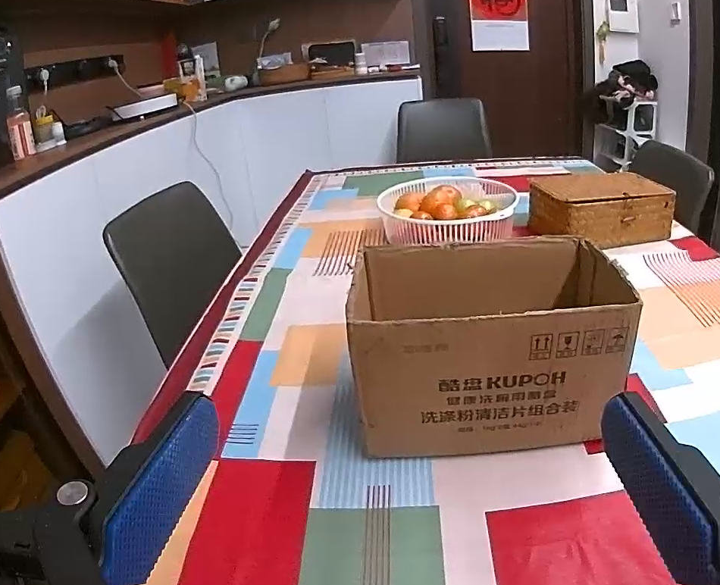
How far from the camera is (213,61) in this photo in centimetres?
224.7

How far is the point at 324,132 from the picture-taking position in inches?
84.46

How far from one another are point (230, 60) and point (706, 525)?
2.653m

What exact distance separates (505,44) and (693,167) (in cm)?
183.6

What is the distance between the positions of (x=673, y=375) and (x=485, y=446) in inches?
9.78

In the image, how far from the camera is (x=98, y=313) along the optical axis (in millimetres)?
1091

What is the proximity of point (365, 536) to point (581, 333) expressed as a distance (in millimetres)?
236

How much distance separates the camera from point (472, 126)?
5.986ft

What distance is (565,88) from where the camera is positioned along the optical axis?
2.344 meters

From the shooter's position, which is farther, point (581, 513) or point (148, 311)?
point (148, 311)

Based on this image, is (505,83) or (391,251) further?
(505,83)

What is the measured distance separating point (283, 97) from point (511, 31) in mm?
1331

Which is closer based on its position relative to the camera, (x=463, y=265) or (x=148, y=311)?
(x=463, y=265)

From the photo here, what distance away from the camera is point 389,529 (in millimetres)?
348

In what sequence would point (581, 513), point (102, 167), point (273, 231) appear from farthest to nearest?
1. point (102, 167)
2. point (273, 231)
3. point (581, 513)

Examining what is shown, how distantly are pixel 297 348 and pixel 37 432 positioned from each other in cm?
95.3

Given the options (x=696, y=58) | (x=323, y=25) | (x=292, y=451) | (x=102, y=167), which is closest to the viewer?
(x=292, y=451)

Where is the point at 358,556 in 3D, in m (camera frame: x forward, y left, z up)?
(0.327, 0.006, -0.209)

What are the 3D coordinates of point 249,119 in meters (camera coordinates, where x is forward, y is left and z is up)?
(2.131, 0.555, 0.834)

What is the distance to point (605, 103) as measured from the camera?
2.107 m

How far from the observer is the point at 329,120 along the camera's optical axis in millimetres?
2114

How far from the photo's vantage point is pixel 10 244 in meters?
0.789

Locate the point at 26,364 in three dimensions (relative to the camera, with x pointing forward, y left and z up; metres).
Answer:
(0.906, 0.807, -0.185)
